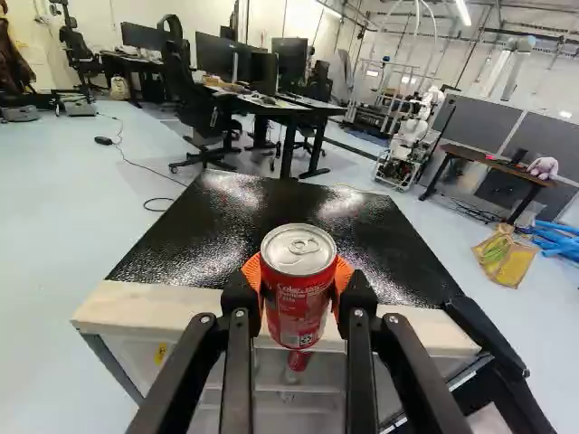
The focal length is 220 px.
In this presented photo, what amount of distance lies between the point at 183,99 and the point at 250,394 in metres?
2.16

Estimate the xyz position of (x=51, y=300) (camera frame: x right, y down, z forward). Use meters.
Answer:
(-1.111, 0.334, 0.939)

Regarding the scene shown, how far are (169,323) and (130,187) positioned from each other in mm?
2061

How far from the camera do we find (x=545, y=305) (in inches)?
60.98

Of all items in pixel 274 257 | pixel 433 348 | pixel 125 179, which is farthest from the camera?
pixel 125 179

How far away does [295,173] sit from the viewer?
271.6cm

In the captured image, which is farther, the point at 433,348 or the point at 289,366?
the point at 289,366

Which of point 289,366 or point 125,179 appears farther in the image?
point 125,179

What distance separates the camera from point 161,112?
3967mm

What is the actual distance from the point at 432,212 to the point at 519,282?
112.1 centimetres

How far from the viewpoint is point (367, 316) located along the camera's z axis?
0.13 meters

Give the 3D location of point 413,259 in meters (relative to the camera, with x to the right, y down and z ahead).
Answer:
(0.197, 0.056, 0.368)

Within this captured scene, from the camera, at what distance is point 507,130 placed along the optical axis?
2.53m

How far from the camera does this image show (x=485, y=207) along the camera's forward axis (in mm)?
2816

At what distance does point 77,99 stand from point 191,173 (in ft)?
8.93

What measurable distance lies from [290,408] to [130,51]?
630.9cm

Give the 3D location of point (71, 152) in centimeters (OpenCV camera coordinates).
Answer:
(-228.5, -74.5, 212.1)

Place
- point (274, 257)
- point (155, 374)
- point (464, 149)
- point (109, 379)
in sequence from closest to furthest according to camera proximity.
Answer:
1. point (274, 257)
2. point (155, 374)
3. point (109, 379)
4. point (464, 149)

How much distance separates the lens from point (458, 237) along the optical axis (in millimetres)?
2161

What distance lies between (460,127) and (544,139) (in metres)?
0.85

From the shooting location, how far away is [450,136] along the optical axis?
2896mm

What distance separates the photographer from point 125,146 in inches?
96.56

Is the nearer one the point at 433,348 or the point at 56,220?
the point at 433,348
